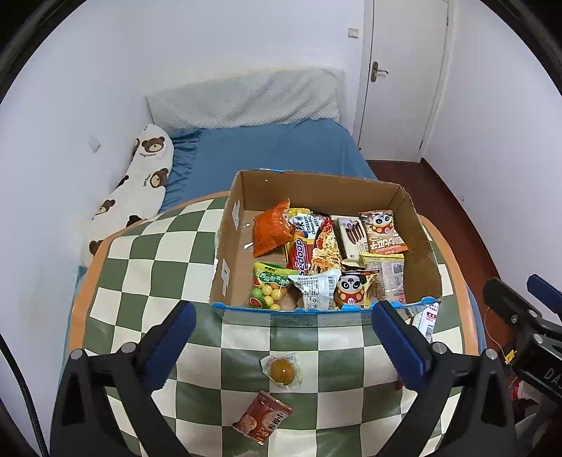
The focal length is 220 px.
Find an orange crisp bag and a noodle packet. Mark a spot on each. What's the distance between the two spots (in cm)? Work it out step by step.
Orange crisp bag: pixel (272, 230), depth ≈ 36.3 cm
Noodle packet: pixel (309, 246), depth ≈ 37.1 cm
Gap in the image plane ≈ 6.9 cm
Depth gap = 37.1 − 36.3 = 0.8 cm
Straight-line distance = √(gap in the image plane² + depth gap²) = √(6.9² + 0.8²) = 6.9 cm
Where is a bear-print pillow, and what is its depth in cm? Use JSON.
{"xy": [141, 183], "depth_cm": 100.3}
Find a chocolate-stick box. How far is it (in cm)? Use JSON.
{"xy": [351, 236], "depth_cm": 39.7}
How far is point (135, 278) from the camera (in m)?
0.354
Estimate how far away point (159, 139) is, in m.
1.159
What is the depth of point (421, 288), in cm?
31.2
